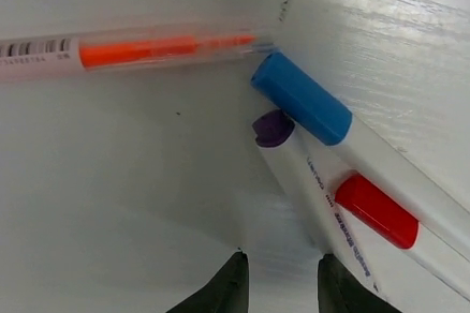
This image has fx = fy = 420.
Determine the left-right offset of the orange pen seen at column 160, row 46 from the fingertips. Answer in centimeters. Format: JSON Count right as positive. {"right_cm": -3.3}
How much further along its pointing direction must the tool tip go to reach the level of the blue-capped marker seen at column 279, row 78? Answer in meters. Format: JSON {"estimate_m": 0.020}
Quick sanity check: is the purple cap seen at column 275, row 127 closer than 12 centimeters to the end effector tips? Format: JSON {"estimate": true}
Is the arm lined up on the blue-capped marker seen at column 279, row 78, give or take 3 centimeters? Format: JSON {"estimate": false}
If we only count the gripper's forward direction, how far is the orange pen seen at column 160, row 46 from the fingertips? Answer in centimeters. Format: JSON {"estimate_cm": 2.6}
